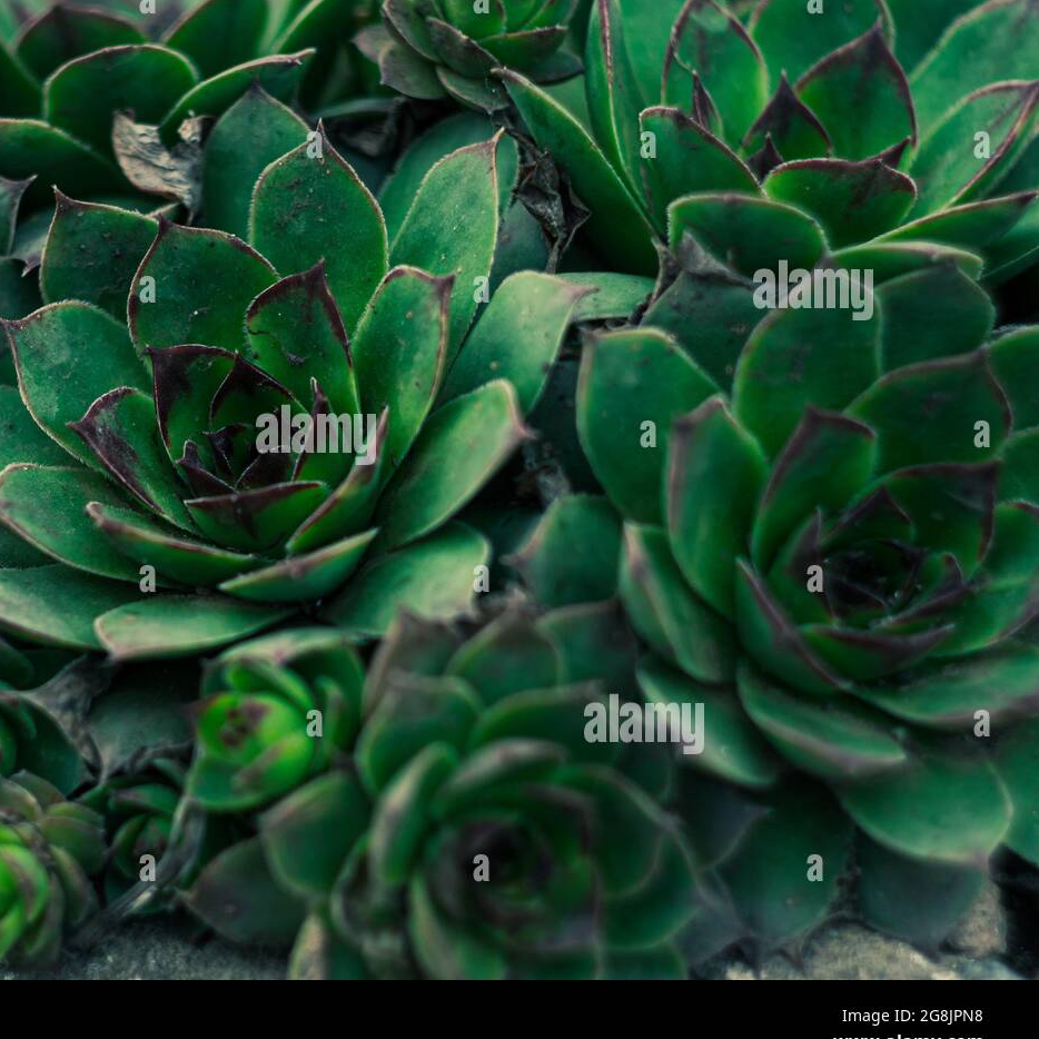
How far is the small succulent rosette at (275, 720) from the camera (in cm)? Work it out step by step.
Edge pixels: (275, 634), (275, 801)
True size ≈ 1.8 cm
Size in pixels = 801 − 634 = 167 px
Focal length ≈ 2550 px
Distance = focal length × true size / size in pixels = 2550 × 1.8 / 167 = 27.5 cm
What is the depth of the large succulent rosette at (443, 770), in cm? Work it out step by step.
Edge pixels: (188, 792), (670, 792)
True size ≈ 5.0 cm
Size in pixels = 670 − 188 = 482 px
Distance = focal length × true size / size in pixels = 2550 × 5.0 / 482 = 26.5 cm
